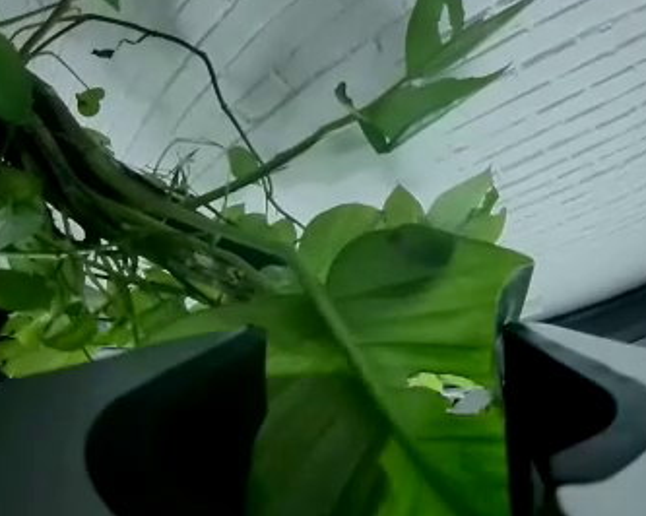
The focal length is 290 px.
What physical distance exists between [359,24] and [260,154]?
0.381 m

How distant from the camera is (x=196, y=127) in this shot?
2.087 feet

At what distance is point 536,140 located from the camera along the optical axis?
52.9 centimetres

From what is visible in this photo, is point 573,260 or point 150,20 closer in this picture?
point 150,20

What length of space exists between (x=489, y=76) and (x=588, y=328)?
2.304 meters

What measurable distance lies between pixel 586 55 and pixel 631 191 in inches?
24.50

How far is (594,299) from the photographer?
1.567 meters

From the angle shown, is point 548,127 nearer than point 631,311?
Yes

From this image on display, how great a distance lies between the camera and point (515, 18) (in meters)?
0.313

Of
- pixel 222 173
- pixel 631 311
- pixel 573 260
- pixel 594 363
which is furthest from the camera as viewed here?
pixel 631 311

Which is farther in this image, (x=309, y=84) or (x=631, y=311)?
(x=631, y=311)

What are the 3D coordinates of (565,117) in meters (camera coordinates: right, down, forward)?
(0.534, -0.297, 0.456)

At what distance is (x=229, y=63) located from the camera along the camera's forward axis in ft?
1.589

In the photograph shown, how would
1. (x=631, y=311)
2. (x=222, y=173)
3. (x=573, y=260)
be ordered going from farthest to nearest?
(x=631, y=311) > (x=573, y=260) > (x=222, y=173)

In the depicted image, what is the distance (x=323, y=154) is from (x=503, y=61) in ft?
1.432

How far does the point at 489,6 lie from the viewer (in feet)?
1.014

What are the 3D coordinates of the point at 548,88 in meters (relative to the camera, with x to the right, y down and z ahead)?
(0.446, -0.330, 0.408)

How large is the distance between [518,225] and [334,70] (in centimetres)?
78.1

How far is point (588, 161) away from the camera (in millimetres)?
554

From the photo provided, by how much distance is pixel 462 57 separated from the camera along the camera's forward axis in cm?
39.7

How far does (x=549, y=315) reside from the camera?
1.810m

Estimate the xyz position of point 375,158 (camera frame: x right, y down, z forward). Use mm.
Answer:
(118, -231, 646)

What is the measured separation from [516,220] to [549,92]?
0.483 metres
